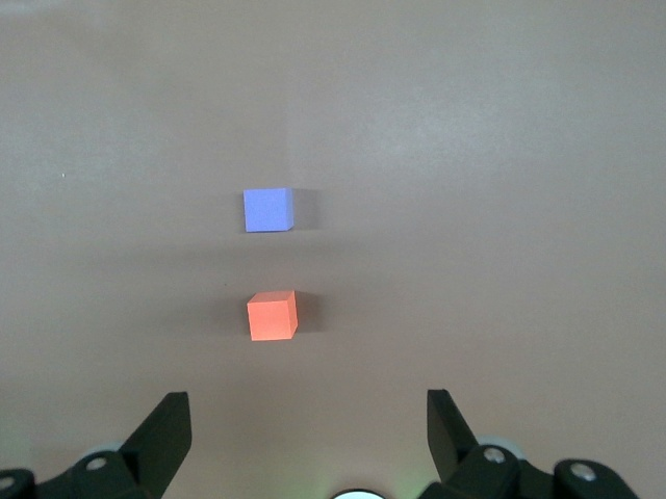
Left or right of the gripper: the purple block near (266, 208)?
left

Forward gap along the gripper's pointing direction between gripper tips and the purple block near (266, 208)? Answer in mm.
around 422 millimeters

